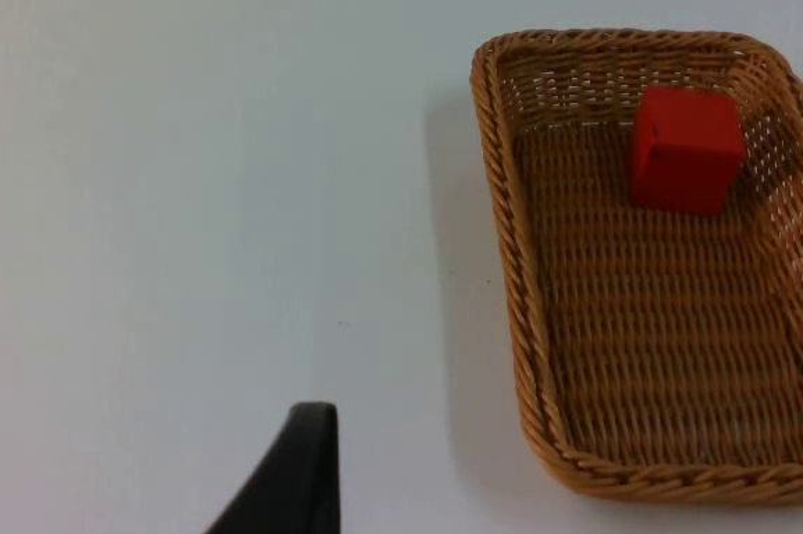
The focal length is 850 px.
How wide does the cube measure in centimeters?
6.2
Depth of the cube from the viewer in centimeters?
46.0
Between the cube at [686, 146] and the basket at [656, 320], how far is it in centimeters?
9.5
